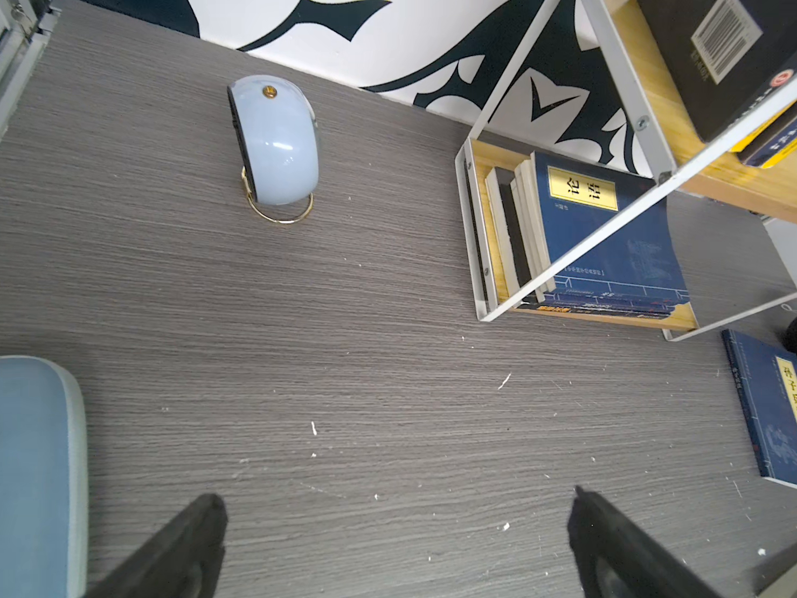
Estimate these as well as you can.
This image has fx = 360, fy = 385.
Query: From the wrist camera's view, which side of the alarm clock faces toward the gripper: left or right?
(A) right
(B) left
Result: A
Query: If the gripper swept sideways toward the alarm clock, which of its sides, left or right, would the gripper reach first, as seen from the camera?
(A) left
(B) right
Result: B
